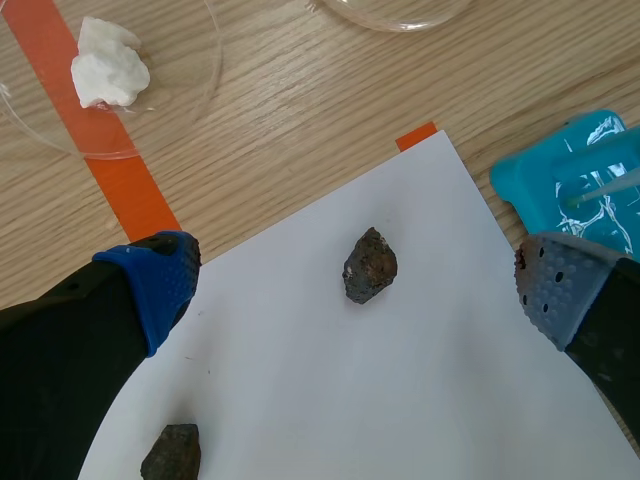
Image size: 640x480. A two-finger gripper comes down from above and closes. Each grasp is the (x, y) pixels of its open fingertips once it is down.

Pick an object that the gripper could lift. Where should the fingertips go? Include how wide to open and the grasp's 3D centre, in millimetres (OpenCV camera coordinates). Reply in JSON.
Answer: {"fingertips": [[324, 233], [400, 302]], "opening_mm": 42, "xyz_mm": [16, 8, 160]}

